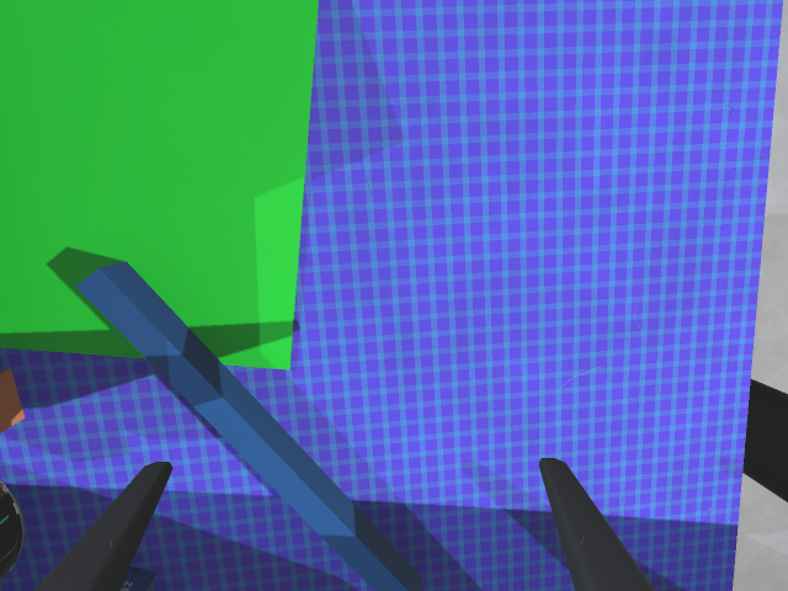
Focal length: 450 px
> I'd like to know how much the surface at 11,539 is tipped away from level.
90 degrees
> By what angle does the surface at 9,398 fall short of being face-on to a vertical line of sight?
90 degrees
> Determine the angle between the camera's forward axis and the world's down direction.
11 degrees
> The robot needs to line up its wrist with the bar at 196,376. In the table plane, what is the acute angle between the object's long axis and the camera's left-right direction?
52 degrees
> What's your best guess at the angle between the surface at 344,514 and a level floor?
89 degrees
